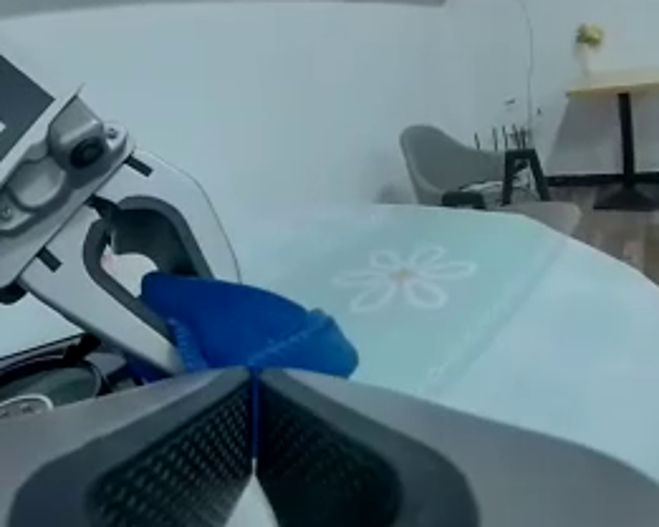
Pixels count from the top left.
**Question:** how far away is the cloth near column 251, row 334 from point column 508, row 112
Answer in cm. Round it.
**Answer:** 262

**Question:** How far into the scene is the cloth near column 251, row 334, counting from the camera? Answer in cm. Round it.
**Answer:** 16

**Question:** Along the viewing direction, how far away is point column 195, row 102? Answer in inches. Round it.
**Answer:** 33

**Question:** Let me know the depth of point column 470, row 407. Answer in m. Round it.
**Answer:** 0.26

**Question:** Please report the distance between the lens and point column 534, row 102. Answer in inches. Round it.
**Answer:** 89

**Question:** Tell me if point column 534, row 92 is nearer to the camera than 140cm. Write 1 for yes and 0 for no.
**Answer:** 0

